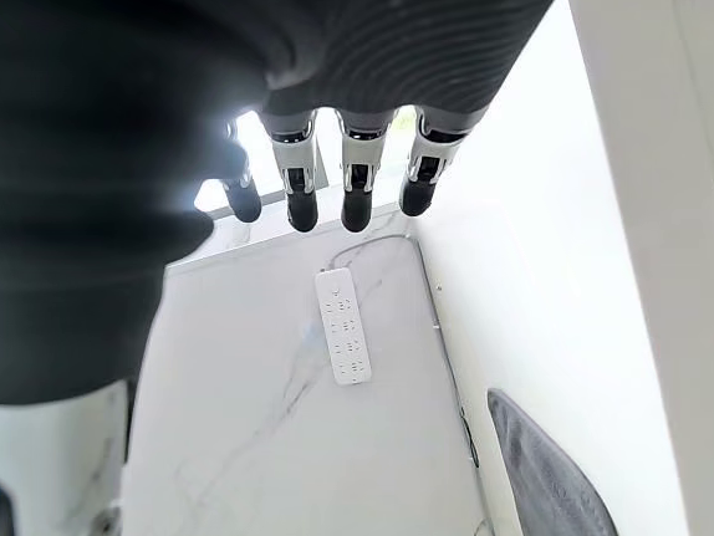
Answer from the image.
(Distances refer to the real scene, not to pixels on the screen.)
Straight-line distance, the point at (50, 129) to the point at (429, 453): 87 cm.
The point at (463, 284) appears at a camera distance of 56 cm.
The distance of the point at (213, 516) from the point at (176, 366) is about 34 cm.
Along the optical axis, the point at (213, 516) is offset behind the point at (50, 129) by 77 cm.
